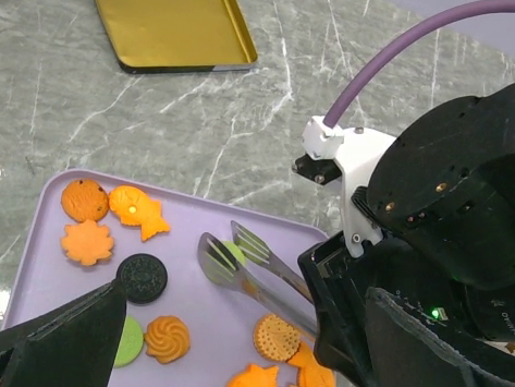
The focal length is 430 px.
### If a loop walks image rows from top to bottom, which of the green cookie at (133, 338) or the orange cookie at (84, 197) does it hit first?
the orange cookie

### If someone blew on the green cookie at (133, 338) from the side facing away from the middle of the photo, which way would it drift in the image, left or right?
right

